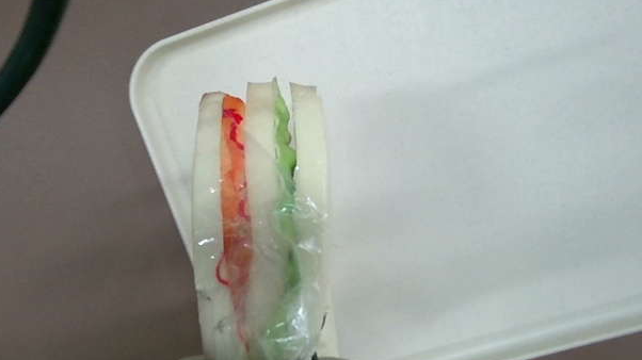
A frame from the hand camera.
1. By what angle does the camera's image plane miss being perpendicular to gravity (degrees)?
9°
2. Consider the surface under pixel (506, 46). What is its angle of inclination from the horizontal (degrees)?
1°
